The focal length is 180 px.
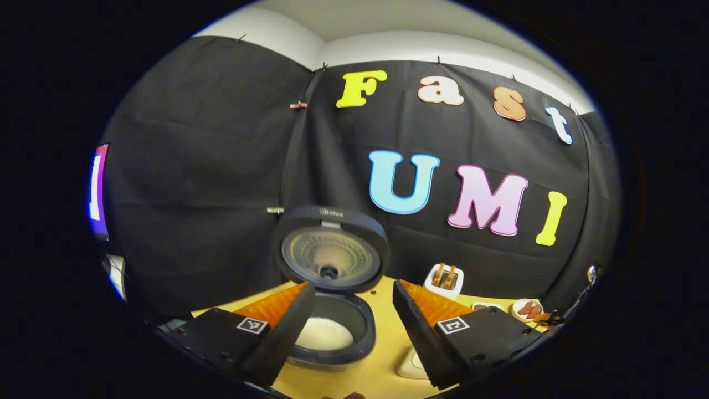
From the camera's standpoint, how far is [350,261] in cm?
34.3

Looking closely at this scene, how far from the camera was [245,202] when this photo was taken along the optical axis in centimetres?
77.0

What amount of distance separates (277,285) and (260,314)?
3.686 ft

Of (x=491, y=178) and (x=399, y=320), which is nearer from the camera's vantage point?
(x=399, y=320)

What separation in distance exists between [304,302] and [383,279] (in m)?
0.689

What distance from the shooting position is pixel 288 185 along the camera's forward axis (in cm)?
95.8

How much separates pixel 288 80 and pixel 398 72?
2.252ft

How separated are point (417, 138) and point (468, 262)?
681 millimetres

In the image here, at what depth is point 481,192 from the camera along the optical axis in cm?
61.6

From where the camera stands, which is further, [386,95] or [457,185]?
[386,95]

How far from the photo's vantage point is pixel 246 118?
2.213 feet

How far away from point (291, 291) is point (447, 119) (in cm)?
90.4

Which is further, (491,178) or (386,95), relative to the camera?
(386,95)

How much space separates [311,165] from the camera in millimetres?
962

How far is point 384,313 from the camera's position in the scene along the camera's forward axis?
47.8 cm

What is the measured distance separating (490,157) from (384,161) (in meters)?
0.508

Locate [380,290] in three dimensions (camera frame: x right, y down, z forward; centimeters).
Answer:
(9.9, 38.9, 62.4)

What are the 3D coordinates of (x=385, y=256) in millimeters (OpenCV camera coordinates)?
(55, 109, 308)

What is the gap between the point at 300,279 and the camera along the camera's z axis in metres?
0.360

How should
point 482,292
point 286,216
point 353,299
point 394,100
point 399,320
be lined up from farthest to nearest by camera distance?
point 394,100 → point 482,292 → point 399,320 → point 353,299 → point 286,216

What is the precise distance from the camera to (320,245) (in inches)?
13.02

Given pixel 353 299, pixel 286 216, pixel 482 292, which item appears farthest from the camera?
pixel 482 292

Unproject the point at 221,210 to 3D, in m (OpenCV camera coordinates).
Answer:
(-0.628, 0.034, 0.657)
